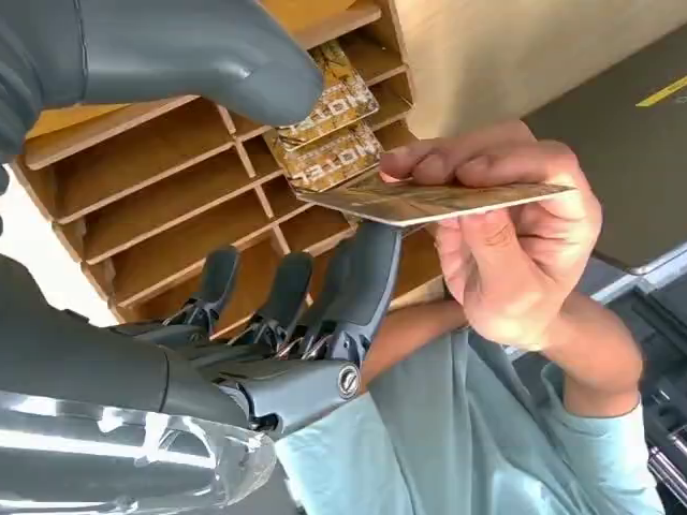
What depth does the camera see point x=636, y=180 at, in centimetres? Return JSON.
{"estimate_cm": 30.0}
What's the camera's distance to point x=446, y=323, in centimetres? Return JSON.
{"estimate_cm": 59.9}
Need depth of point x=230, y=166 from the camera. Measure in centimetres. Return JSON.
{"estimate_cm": 26.8}
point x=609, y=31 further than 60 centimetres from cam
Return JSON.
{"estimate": false}
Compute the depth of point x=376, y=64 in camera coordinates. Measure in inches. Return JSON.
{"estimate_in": 10.6}
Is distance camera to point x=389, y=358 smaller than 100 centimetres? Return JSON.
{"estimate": true}
